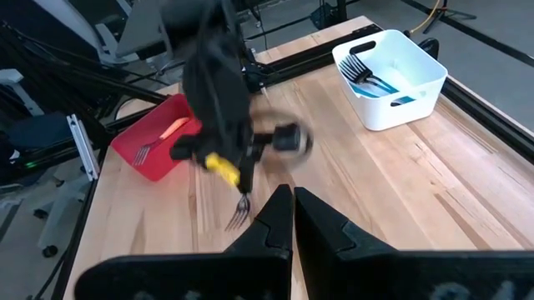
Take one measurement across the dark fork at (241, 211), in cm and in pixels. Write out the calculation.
Physical size: about 5.5 cm
Opposite edges: (233, 228), (248, 198)
Apparent size = sqrt((248 - 233)^2 + (228 - 198)^2) = 34 px
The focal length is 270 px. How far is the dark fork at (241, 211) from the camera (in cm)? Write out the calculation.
Distance from the camera = focal length * physical size / apparent size = 270 * 5.5 / 34 = 43.7 cm
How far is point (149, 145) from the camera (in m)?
0.54
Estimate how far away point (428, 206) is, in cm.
37.4
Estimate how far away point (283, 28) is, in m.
2.88
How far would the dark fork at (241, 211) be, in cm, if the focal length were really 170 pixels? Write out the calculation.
Distance from the camera = focal length * physical size / apparent size = 170 * 5.5 / 34 = 27.5 cm
